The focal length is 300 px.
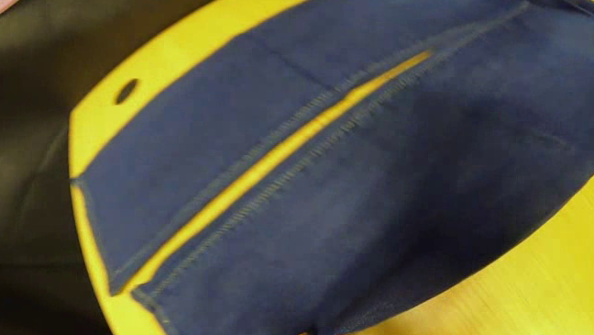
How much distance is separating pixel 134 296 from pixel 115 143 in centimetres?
20.5

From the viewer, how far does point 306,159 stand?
0.217 metres

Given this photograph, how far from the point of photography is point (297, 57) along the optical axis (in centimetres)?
27.9

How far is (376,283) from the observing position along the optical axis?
162mm

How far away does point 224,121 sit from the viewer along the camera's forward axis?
0.865ft

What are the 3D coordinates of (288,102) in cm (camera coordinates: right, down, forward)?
(-0.8, -6.5, 25.1)

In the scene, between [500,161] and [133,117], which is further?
[133,117]

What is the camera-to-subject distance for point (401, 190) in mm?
185

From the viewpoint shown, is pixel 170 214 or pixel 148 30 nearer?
pixel 170 214

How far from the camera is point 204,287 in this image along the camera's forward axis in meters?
0.197

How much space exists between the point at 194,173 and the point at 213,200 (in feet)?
0.120

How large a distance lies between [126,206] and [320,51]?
0.842ft

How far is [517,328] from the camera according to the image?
4.98 inches

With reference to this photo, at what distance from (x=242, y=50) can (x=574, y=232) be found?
37.9cm

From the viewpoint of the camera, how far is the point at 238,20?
36.4cm

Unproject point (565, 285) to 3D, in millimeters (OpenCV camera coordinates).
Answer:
(191, 83, 126)

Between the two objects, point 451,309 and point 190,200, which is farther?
point 190,200

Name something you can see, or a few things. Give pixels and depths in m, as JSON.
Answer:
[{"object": "round yellow wooden table", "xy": [545, 300], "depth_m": 0.127}]
